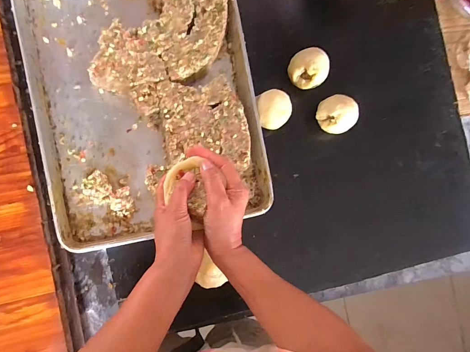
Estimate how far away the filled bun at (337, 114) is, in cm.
58.9
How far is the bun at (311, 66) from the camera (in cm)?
58.4
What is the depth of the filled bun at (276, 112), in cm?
56.8
